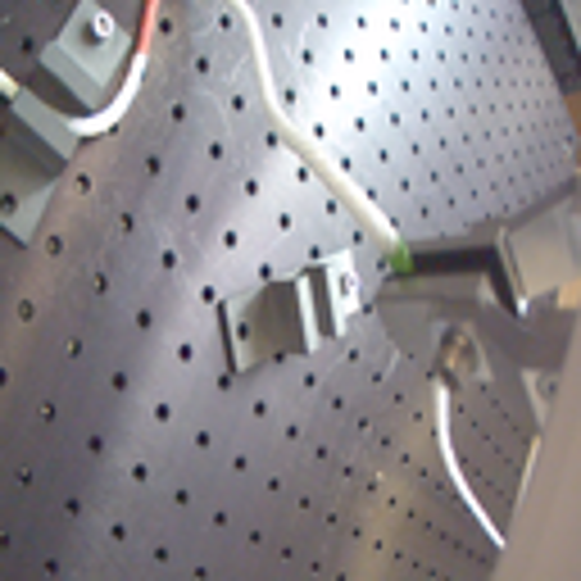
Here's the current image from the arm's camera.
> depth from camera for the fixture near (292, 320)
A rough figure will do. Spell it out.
twenty-four centimetres
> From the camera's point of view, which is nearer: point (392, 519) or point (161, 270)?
point (161, 270)
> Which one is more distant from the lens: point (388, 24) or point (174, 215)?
point (388, 24)
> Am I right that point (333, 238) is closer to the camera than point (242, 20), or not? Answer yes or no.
no
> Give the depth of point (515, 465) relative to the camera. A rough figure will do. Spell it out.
forty-three centimetres
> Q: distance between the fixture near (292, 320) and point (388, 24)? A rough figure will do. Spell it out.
eighteen centimetres
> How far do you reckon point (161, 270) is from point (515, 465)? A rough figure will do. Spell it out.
thirty-seven centimetres
